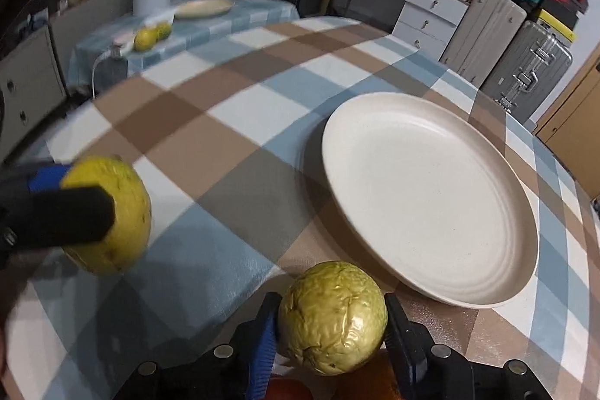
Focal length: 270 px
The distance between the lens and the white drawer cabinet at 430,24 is 117.4 cm.
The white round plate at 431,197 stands 2.5 cm high.
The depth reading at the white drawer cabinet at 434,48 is 129.0 cm.
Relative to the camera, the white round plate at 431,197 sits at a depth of 20.0 cm.
